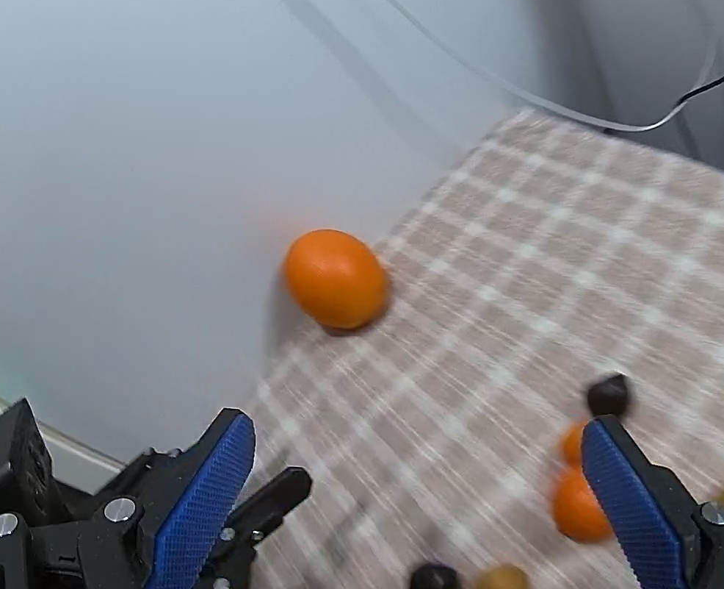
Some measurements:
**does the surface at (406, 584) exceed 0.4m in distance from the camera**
nope

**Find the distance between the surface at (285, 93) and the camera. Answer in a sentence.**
I'd say 0.286m.

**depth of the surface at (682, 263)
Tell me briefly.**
About 0.209m from the camera.

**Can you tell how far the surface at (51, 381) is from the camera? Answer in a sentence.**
Its depth is about 0.281m.

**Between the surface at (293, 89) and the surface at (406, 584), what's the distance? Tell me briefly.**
Roughly 0.309m.

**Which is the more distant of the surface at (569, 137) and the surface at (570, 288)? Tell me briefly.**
Probably the surface at (569, 137).

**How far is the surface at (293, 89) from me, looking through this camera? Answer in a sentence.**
It's about 0.287m away.

